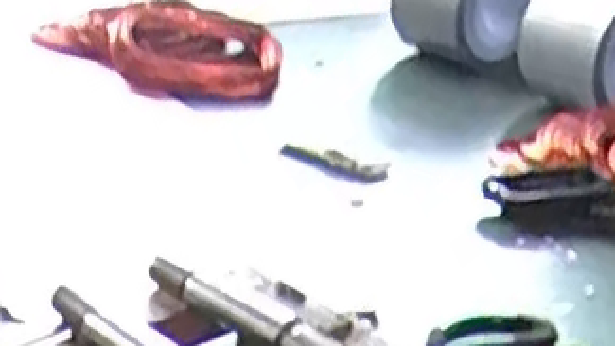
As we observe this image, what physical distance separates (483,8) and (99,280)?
1.768ft

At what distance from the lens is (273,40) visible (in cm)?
129.3

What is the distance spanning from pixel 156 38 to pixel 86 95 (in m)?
0.100

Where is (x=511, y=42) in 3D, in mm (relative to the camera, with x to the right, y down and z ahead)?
(236, -151, 1410)

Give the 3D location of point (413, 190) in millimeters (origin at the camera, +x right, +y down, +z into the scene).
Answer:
(90, 15, 1027)

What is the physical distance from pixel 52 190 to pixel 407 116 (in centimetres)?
41.0

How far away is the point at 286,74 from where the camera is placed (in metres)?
1.266

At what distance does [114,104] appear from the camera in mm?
1259

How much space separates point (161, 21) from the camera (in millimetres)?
1303

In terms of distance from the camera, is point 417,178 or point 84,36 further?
point 84,36

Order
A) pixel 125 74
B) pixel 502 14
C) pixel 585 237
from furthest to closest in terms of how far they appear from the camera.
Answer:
pixel 502 14 > pixel 125 74 > pixel 585 237

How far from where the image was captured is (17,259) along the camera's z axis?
1341mm

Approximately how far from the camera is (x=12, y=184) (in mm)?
1349

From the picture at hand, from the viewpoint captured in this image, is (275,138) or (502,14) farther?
(502,14)

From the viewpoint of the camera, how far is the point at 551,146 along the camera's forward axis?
112.8cm

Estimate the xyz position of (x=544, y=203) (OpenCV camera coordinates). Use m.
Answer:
(0.195, 0.026, 1.003)

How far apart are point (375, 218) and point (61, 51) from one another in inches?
19.06

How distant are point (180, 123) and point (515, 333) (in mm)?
579

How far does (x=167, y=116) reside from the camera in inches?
49.12

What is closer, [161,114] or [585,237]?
[585,237]

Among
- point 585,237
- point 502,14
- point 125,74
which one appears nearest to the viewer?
point 585,237

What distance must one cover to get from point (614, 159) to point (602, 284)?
0.206 metres

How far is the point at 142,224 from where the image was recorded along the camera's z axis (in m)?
1.300
